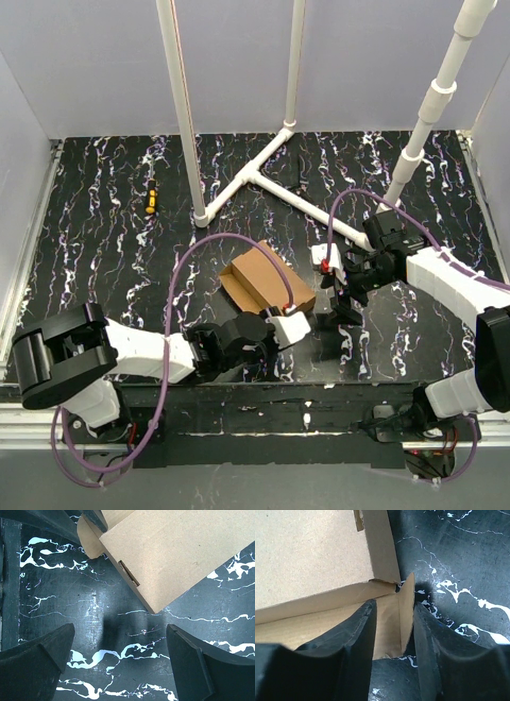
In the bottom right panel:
<question>Along the gripper's axis, how far is the box at (280, 540) ahead of the jaws? (Unit: cm)</question>
<answer>3.4</answer>
<question>What's the horizontal offset of the box at (280, 540) from the tool tip in this view? (Unit: cm) Count left as positive.</question>
<answer>+7.7</answer>
